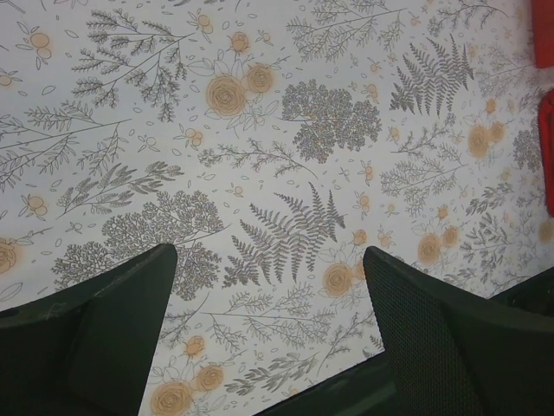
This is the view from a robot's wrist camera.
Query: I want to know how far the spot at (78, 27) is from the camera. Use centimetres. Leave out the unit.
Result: 28.0
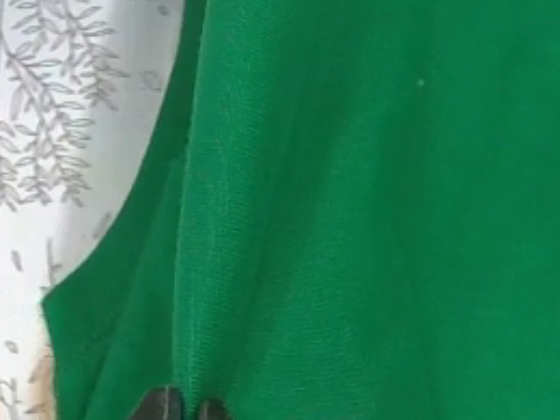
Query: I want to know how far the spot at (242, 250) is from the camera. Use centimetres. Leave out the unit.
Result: 15.7
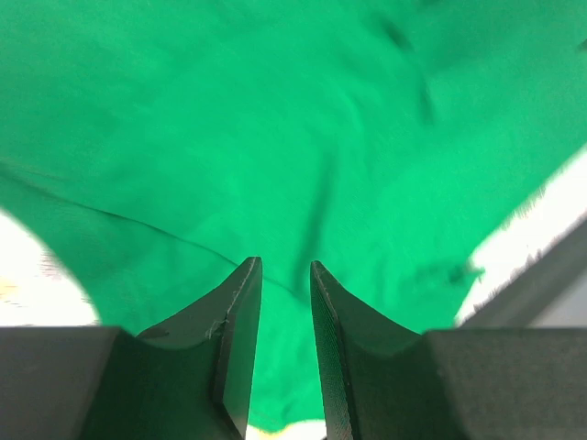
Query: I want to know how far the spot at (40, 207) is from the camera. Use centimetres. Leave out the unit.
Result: 15.5
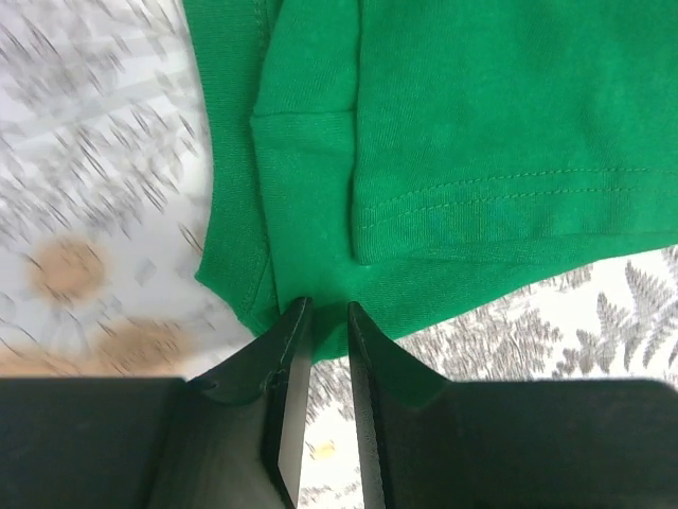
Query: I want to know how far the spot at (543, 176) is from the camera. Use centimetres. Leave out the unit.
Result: 15.1
